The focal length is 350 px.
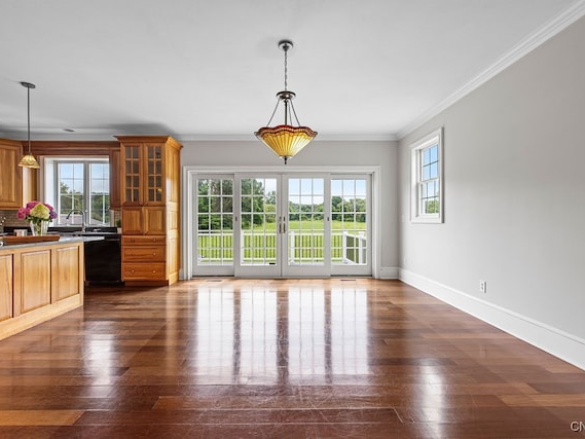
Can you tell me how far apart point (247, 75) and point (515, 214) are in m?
2.89

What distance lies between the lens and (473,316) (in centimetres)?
383

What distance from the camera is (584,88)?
252 cm

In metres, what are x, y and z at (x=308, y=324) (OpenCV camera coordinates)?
(0.16, 1.05, 3.50)

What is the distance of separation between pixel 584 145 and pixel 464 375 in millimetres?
1812

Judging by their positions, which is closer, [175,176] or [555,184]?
[555,184]

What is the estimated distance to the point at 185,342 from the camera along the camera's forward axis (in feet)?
9.76

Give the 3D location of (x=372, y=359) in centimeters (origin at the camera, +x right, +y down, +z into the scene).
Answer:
(60, 105, 264)

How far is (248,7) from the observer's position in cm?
246

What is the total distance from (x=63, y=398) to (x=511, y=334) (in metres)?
3.55

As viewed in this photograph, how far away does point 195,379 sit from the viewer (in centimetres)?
228

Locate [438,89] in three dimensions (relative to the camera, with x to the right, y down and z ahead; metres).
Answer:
(1.68, -1.50, 4.11)

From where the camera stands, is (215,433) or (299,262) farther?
(299,262)

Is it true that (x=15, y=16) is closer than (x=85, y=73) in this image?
Yes

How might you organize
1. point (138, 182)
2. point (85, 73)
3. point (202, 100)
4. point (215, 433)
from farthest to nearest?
point (138, 182) > point (202, 100) > point (85, 73) > point (215, 433)

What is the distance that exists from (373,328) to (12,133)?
6488 millimetres

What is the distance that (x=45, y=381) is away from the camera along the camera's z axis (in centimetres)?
223

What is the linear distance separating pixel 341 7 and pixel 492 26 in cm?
124

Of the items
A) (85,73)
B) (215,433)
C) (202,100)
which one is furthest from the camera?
(202,100)

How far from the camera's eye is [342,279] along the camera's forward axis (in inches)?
243

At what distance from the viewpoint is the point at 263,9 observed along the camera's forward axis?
249 centimetres

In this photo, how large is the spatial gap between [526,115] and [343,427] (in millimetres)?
2924

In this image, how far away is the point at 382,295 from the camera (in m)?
4.84
